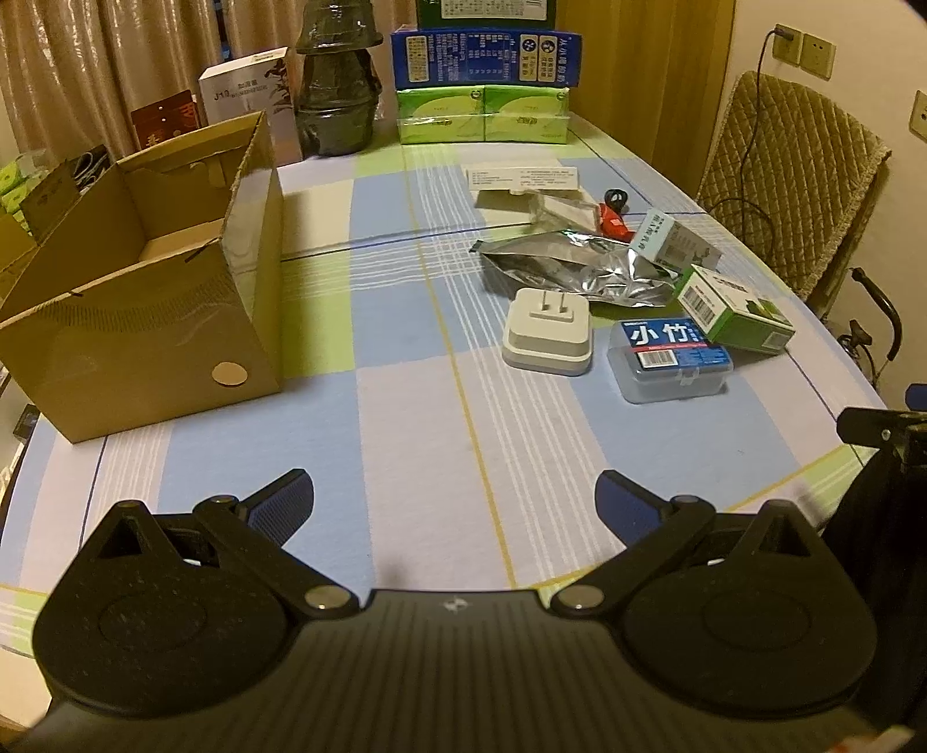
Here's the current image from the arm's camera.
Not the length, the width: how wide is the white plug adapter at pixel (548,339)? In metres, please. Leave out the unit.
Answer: 0.063
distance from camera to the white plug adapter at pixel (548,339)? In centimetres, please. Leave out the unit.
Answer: 29.4
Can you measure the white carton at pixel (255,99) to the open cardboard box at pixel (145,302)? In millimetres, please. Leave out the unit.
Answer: 479
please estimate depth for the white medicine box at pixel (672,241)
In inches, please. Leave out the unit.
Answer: 11.8
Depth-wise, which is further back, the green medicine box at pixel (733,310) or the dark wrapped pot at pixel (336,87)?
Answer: dark wrapped pot
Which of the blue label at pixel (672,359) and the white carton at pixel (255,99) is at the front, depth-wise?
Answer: blue label
